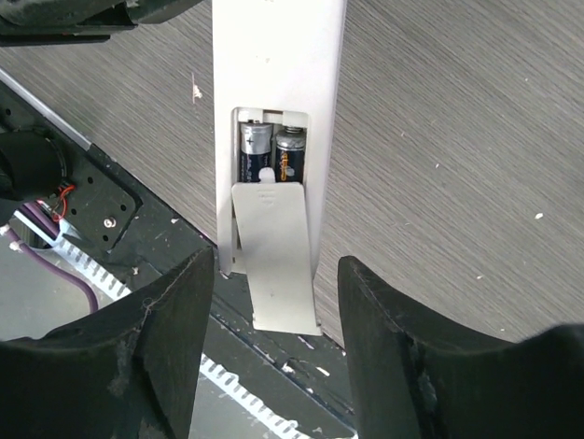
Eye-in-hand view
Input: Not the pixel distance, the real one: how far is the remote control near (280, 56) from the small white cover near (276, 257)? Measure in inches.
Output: About 2.5 in
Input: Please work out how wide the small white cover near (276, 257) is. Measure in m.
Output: About 0.024 m
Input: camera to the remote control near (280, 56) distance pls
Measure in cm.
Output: About 11.1 cm
